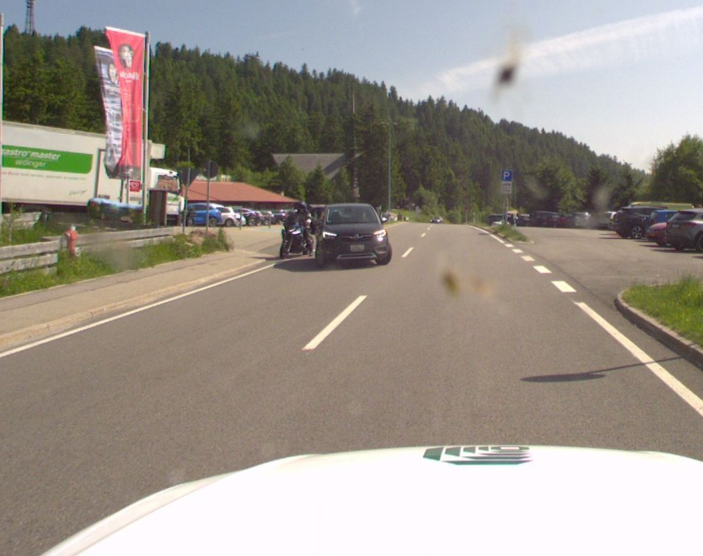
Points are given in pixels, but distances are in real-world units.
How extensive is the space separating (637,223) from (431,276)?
20.5 meters

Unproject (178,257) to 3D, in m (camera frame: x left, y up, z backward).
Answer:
(4.41, 0.61, -18.59)

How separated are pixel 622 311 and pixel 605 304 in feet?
2.09

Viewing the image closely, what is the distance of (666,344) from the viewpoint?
21.3 feet

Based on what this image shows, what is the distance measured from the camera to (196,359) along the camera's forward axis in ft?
23.5

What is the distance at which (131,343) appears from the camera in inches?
323

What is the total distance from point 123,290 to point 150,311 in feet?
7.55

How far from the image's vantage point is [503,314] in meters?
8.85

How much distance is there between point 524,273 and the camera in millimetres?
13483

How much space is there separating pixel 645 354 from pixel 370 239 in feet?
34.5

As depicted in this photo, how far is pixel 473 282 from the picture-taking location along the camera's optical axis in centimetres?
1229

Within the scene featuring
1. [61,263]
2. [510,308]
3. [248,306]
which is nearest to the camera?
[510,308]

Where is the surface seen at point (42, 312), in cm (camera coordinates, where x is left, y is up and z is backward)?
(432, -42, -1051)

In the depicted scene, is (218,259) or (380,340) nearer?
(380,340)

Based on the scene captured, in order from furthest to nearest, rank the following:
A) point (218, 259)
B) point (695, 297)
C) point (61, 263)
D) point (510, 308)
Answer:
point (218, 259), point (61, 263), point (510, 308), point (695, 297)

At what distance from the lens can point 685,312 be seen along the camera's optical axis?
7.06m

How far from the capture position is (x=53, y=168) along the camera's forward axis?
80.1 feet

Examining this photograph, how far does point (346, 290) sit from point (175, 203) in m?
17.3

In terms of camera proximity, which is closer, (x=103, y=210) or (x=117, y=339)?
(x=117, y=339)

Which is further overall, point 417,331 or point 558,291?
point 558,291

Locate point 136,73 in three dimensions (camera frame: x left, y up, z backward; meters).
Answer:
(5.69, 5.60, -18.60)

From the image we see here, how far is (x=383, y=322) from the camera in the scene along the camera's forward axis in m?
8.75

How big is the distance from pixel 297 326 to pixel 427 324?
1.71 metres
